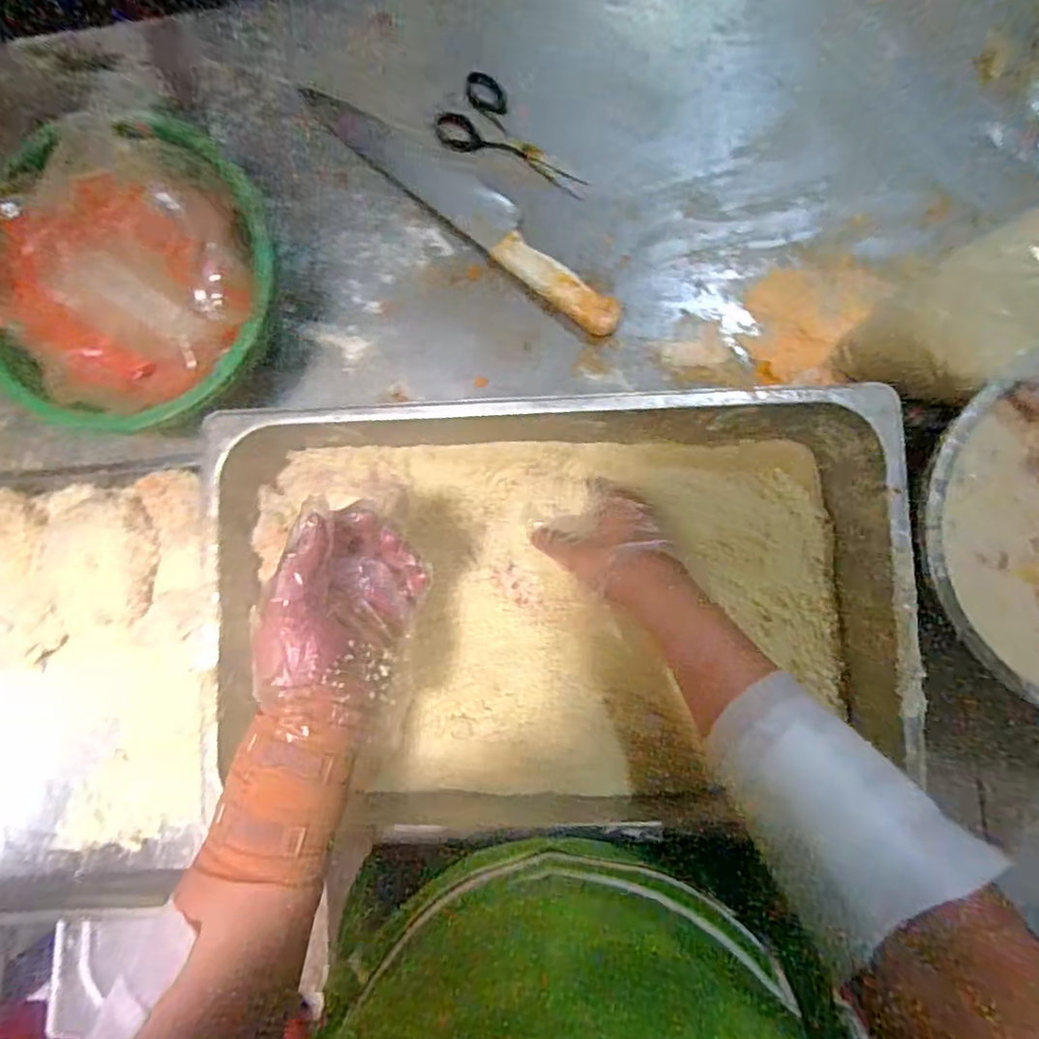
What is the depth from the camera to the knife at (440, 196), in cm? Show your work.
Edges: (309, 87), (616, 331)
Physical span across the view ≈ 36.7 cm
Span in pixels = √((616 − 309)² + (331 − 87)²) = 392 px
Focal length ≈ 630 px
Distance from the camera = focal length × physical span / span in pixels = 630 × 36.7 / 392 = 59.0 cm
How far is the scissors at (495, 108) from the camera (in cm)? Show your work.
Edges: (464, 82), (578, 197)
Physical span across the view ≈ 15.3 cm
Span in pixels = √((578 − 464)² + (197 − 82)²) = 162 px
Distance from the camera = focal length × physical span / span in pixels = 630 × 15.3 / 162 = 59.5 cm
